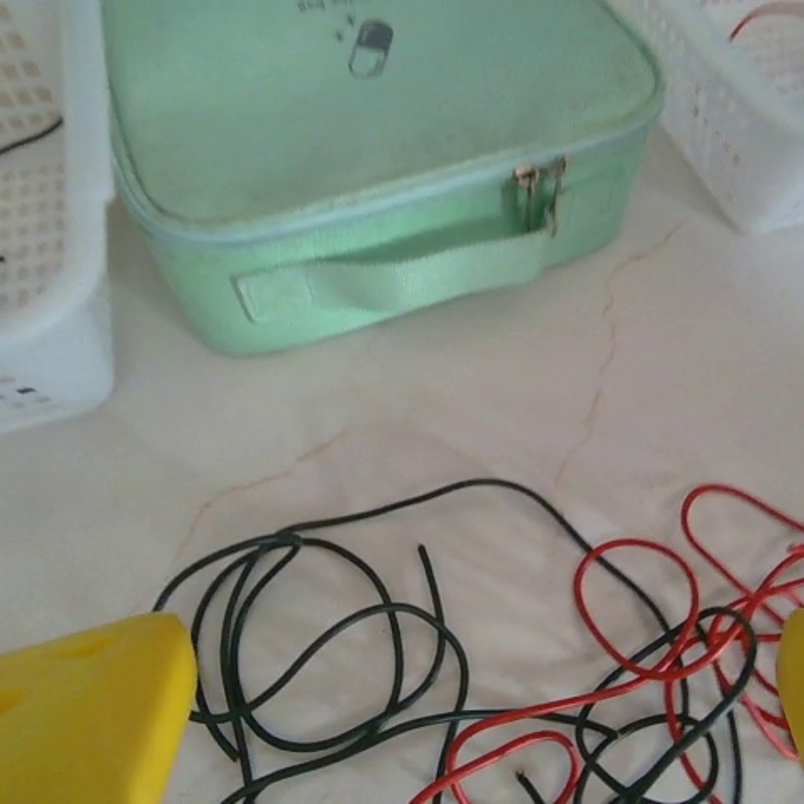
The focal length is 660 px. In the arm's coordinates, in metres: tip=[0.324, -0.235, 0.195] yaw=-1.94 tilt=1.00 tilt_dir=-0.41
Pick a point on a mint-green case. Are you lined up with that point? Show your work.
Mint-green case: at (340, 166)
Going straight down, the gripper lands at: (457, 743)
Offset right in the image ≈ -0.053 m
Offset up in the image ≈ 0.210 m
Image right, in the arm's axes = (cos(yaw), sin(yaw)) = (cos(-1.94), sin(-1.94)) = (-0.361, -0.933)
Image up, in the arm's axes = (-sin(yaw), cos(yaw)) = (0.933, -0.361)
Move = offset right × image right + offset up × image up = -0.053 × (-0.361, -0.933) + 0.210 × (0.933, -0.361) = (0.215, -0.026) m
Target = tip + move = (0.324, -0.235) + (0.215, -0.026) = (0.539, -0.261) m
Distance to move = √(0.215² + (-0.026)²) = 0.217 m
Lined up (within 0.02 m)? 0.217 ≥ 0.02, so no
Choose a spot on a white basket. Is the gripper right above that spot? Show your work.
White basket: at (20, 62)
Going straight down, the gripper lands at: (457, 743)
Offset right in the image ≈ -0.247 m
Offset up in the image ≈ 0.330 m
Image right, in the arm's axes = (cos(yaw), sin(yaw)) = (cos(-1.94), sin(-1.94)) = (-0.361, -0.933)
Image up, in the arm's axes = (-sin(yaw), cos(yaw)) = (0.933, -0.361)
Move = offset right × image right + offset up × image up = -0.247 × (-0.361, -0.933) + 0.330 × (0.933, -0.361) = (0.397, 0.111) m
Target = tip + move = (0.324, -0.235) + (0.397, 0.111) = (0.721, -0.124) m
Distance to move = √(0.397² + 0.111²) = 0.412 m
Lined up (within 0.02 m)? 0.412 ≥ 0.02, so no
